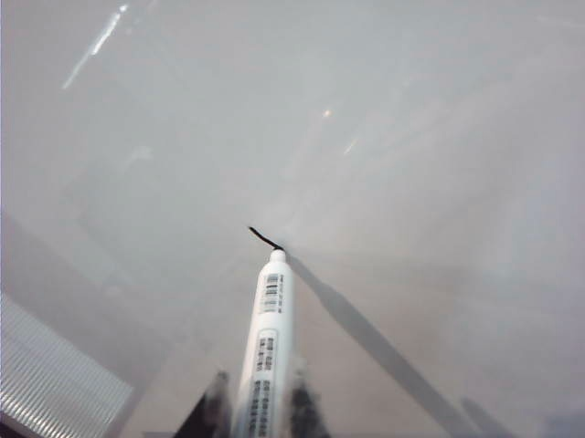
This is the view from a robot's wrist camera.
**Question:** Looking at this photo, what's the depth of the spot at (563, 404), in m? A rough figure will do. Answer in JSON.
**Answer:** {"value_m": 0.19}

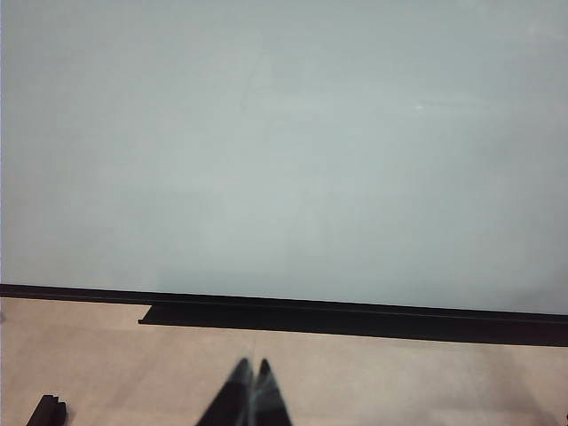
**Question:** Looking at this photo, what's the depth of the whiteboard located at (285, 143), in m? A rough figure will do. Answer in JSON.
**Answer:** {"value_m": 0.52}

